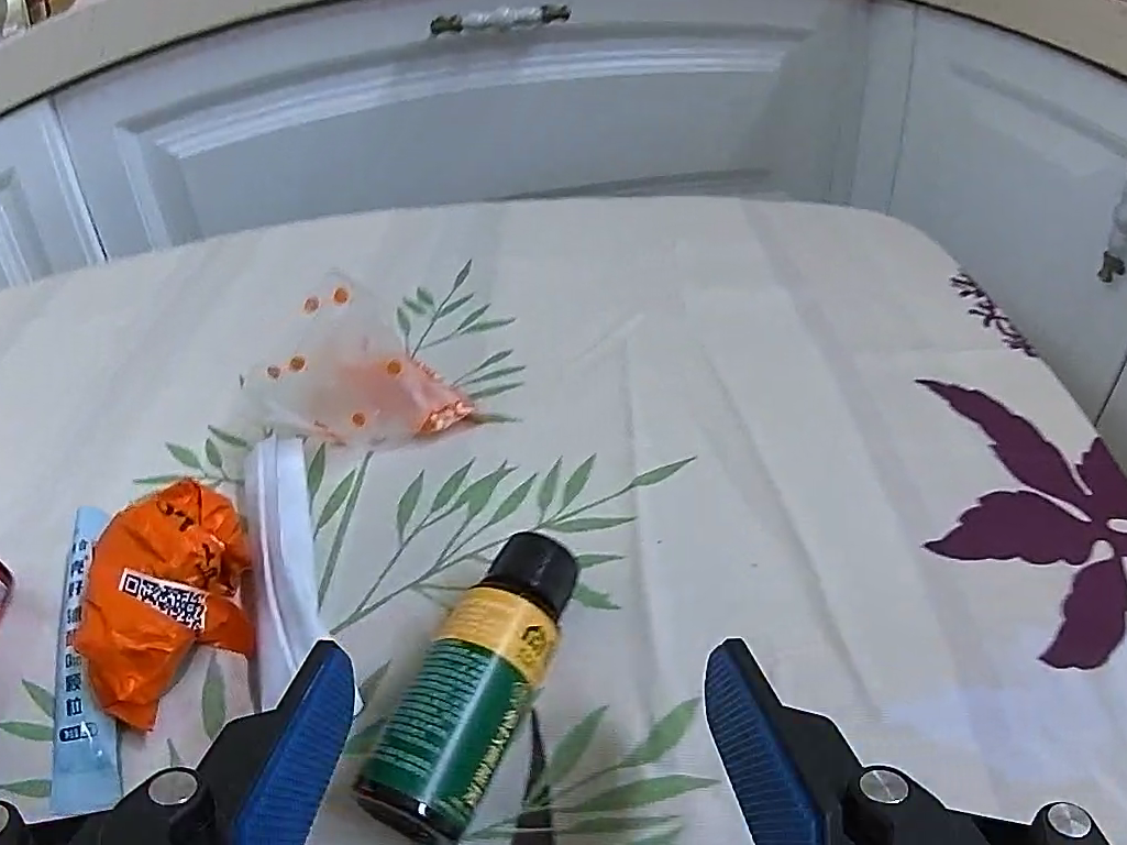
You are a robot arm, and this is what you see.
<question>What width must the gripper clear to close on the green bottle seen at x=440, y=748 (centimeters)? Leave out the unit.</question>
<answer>2.2</answer>
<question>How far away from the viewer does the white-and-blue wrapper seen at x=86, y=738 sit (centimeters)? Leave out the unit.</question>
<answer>13.0</answer>
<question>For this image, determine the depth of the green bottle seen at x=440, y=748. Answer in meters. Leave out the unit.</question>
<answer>0.116</answer>
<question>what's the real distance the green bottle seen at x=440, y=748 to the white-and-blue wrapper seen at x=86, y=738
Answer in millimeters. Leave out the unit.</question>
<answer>93</answer>
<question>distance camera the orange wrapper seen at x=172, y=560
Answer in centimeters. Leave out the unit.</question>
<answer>13.3</answer>
